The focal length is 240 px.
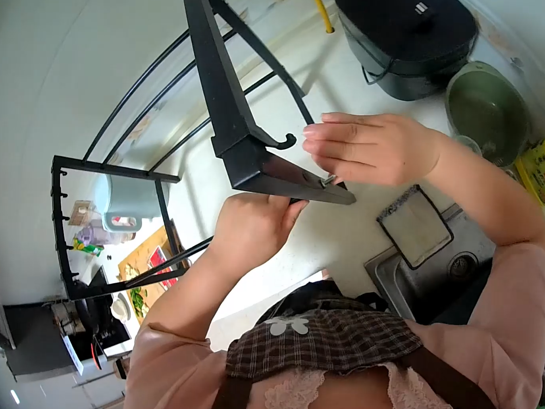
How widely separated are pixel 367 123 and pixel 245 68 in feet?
1.818

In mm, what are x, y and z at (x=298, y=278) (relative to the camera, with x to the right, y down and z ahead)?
(63, 184, 587)

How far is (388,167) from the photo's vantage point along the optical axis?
205mm

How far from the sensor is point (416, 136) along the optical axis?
19.7cm

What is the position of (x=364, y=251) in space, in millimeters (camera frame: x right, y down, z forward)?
(206, 109, 519)

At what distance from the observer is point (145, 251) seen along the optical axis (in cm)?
84.1

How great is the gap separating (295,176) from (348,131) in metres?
0.068

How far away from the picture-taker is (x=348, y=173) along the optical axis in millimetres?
224

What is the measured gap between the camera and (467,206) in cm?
21.4

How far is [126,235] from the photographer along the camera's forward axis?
0.845 meters

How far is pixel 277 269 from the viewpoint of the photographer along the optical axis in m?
0.606

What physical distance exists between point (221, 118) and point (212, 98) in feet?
0.063

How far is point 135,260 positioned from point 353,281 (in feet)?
2.714

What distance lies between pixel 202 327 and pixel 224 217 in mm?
170

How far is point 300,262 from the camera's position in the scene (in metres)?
0.583

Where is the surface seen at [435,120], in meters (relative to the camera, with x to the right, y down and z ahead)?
(0.361, -0.186, 0.432)

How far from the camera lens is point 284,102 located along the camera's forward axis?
2.200ft
